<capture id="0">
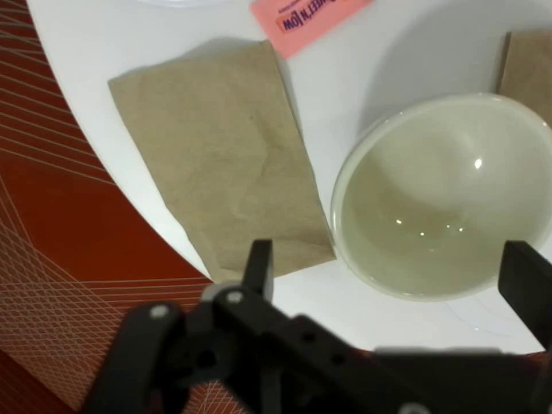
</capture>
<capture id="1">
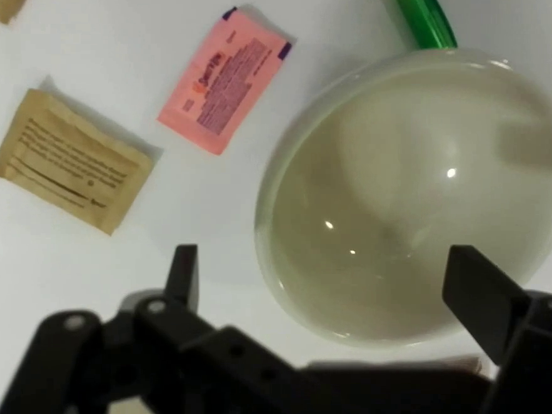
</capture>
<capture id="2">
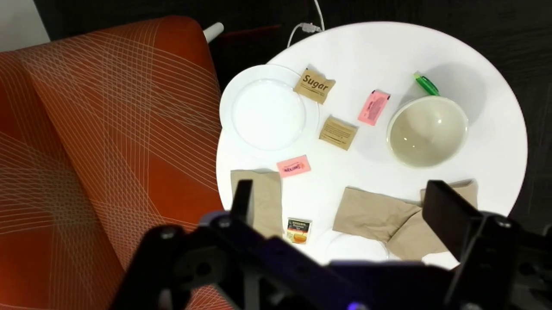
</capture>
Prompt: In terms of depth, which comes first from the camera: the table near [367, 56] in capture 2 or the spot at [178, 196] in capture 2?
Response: the table near [367, 56] in capture 2

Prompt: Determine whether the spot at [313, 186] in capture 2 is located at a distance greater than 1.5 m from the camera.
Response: no

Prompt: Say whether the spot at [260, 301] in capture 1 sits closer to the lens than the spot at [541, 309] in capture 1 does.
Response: no

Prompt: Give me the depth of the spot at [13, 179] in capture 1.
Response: 0.203 m

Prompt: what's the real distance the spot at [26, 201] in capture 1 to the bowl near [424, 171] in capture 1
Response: 0.202 m

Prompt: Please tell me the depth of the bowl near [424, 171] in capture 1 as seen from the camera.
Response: 0.248 m

